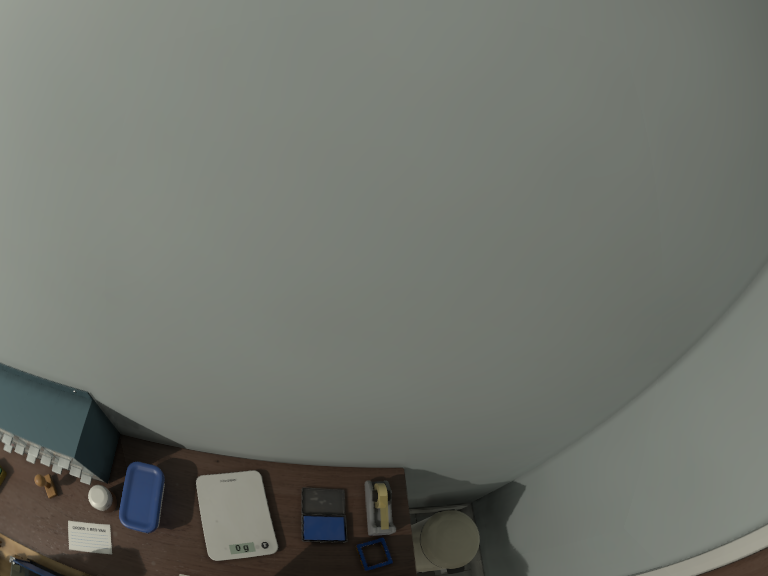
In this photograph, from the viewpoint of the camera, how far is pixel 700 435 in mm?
566

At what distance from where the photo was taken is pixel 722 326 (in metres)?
0.571

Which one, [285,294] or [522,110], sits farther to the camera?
[285,294]

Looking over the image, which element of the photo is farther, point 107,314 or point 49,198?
point 107,314

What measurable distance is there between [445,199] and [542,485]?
1.220 metres

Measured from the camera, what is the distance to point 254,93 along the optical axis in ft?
0.813

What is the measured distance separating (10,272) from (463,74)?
66.0 centimetres

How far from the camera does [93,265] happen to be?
0.345 metres

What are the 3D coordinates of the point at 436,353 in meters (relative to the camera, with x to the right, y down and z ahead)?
(0.078, 0.098, 0.519)

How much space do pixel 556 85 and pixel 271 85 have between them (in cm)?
24.7

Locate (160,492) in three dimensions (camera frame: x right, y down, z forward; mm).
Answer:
(-511, 468, 603)

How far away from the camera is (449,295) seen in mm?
434

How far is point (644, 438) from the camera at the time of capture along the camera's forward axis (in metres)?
0.734

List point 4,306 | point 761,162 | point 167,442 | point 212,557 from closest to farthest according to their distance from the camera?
point 761,162, point 4,306, point 212,557, point 167,442

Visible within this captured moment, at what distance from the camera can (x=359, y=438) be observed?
0.730 meters

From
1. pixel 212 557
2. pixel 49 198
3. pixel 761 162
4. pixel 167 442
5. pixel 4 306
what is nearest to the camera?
pixel 49 198

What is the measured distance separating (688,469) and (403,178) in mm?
958

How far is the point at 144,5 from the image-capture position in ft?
0.567

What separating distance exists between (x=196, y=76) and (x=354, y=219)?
0.203 metres

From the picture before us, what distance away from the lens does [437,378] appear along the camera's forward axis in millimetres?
572

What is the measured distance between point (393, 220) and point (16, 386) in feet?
3.107

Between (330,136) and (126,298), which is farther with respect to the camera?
(126,298)

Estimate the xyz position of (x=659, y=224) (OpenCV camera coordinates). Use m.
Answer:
(0.374, -0.086, 0.375)
